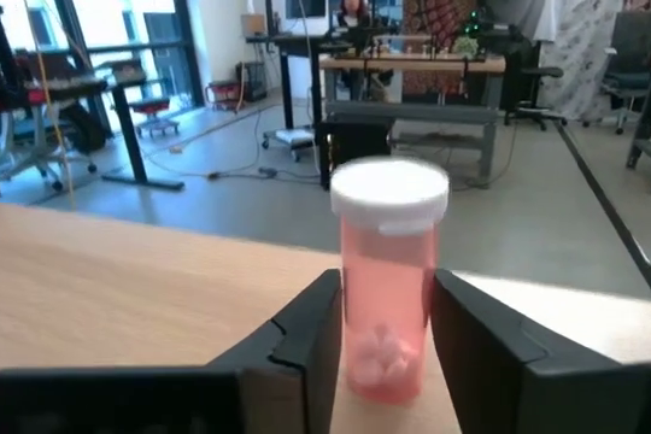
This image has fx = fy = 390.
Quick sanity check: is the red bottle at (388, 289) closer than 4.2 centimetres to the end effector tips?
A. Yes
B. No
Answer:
A
